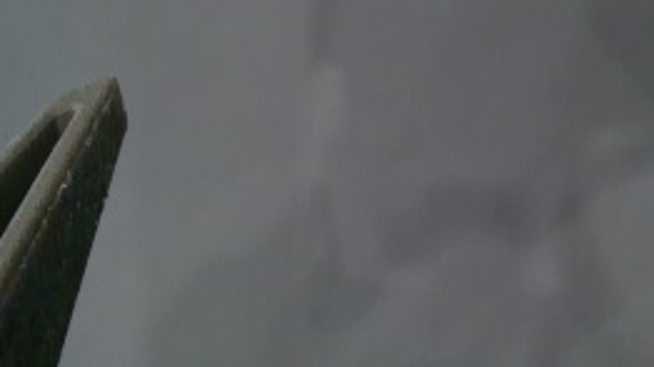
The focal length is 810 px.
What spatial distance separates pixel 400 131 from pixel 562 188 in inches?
2.75

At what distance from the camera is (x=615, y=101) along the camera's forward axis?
12.09 inches

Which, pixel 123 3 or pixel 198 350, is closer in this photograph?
pixel 123 3

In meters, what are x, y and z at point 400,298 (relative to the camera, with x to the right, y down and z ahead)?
(0.033, 0.051, 0.363)

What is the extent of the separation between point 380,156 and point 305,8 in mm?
68

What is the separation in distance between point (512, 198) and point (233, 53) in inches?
5.09

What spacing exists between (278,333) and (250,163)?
0.086 m

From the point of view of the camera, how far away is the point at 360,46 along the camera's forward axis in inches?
12.53

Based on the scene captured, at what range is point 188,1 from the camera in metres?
0.324

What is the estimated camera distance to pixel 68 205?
0.104m

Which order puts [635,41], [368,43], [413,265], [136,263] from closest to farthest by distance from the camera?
[635,41] → [368,43] → [413,265] → [136,263]

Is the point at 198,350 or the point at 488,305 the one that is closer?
the point at 488,305

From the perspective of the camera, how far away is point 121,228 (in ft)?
1.238

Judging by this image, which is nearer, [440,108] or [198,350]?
[440,108]

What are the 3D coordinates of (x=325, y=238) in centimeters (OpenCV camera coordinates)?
(0.0, 2.4, 35.8)

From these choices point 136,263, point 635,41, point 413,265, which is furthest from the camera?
point 136,263

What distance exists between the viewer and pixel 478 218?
13.37 inches

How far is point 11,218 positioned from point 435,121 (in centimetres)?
24.1

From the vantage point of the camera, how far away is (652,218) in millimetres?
324

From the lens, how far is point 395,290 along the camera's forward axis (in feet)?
1.188

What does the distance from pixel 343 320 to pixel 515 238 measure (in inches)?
3.50

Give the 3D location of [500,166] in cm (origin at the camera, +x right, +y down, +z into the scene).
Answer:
(7.1, -0.7, 32.8)

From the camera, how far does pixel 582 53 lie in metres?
0.302
